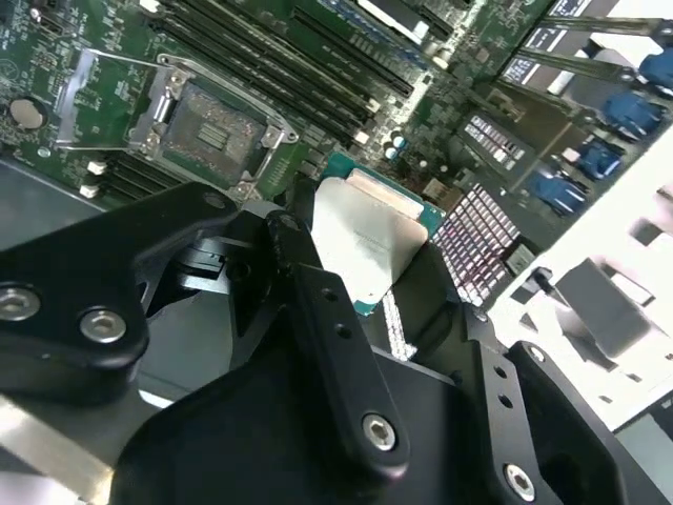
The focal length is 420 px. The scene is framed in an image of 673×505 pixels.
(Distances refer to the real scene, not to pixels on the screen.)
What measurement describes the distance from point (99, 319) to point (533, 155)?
196 millimetres

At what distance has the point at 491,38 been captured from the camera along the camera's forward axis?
26.7cm

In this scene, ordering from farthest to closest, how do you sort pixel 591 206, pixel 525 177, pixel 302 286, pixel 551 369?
pixel 525 177 > pixel 591 206 > pixel 551 369 > pixel 302 286

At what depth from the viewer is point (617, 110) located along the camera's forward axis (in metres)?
0.172

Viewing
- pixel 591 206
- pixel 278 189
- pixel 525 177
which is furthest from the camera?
pixel 278 189

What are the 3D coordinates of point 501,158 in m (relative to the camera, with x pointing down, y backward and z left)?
(-0.050, -0.224, -0.090)

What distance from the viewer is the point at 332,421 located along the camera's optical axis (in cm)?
6.2

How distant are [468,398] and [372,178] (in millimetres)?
77

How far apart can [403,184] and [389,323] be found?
104 mm

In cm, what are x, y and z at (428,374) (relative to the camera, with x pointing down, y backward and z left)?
(2.7, -9.1, -2.1)

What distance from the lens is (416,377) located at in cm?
8.8

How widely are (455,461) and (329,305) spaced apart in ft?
0.118

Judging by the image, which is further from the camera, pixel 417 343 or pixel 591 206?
pixel 591 206

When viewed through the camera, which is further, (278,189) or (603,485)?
(278,189)

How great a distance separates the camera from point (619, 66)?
0.178 meters

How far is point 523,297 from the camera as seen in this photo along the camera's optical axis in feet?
0.599

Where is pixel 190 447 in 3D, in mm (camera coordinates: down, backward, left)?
(26, -55, 19)

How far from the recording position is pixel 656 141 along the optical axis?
0.484 feet

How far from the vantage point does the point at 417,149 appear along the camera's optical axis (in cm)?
30.3

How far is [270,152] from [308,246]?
8.26 inches

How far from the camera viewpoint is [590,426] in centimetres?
9.1

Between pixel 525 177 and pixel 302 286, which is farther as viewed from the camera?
pixel 525 177

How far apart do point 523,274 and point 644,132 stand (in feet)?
0.237
